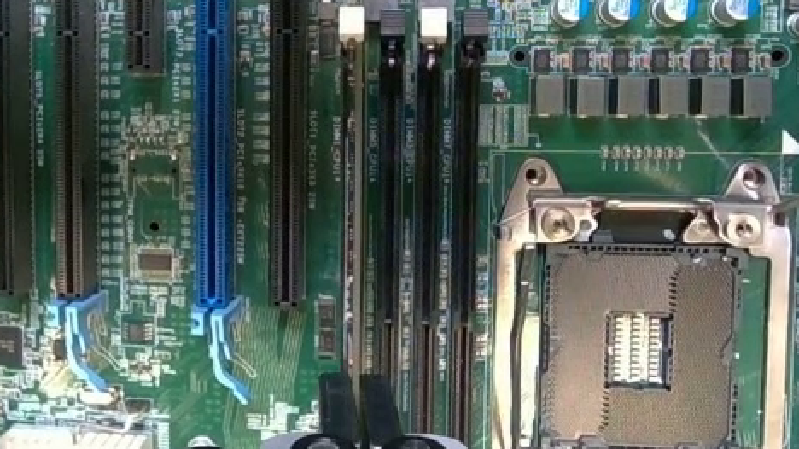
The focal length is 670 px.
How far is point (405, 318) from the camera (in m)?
0.188
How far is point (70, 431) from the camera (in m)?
0.198
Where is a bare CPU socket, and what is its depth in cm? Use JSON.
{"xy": [637, 321], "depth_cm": 18.2}
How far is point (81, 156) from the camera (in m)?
0.191
